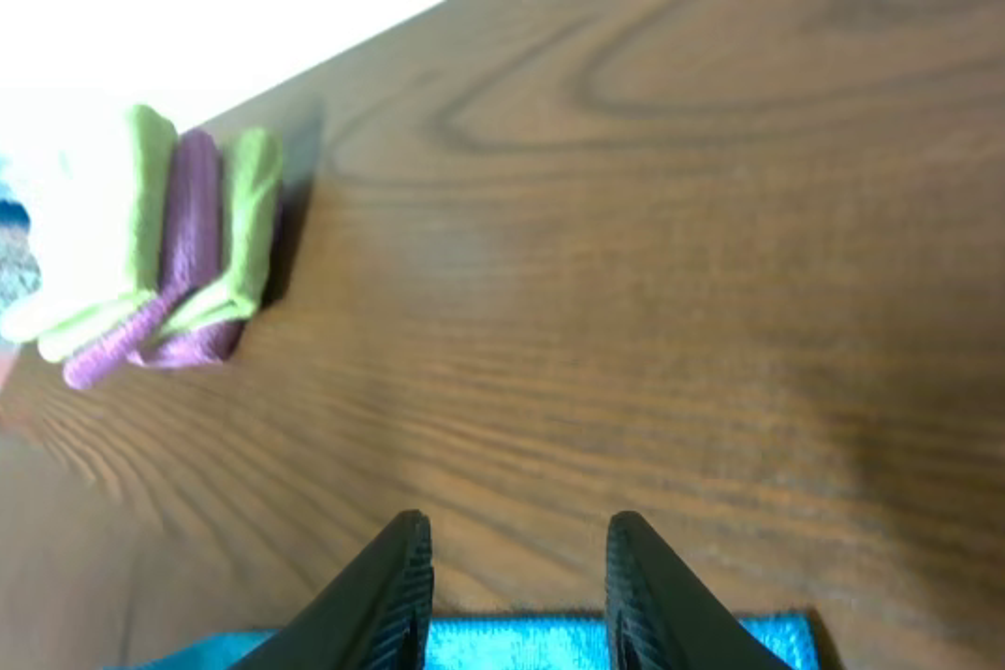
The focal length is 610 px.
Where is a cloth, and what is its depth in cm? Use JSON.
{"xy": [96, 212], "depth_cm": 35.8}
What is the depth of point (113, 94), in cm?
69.9
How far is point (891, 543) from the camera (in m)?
0.134
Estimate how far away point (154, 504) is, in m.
0.367
